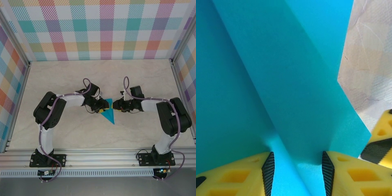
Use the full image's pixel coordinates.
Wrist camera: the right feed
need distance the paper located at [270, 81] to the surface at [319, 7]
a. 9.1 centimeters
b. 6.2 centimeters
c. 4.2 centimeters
c

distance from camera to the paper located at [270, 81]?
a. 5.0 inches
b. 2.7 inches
b

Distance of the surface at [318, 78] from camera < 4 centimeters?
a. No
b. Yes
a

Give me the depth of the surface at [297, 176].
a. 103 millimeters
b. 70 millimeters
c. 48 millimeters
a

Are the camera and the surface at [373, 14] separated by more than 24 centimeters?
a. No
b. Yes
a

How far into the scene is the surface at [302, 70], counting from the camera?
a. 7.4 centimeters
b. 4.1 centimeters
a

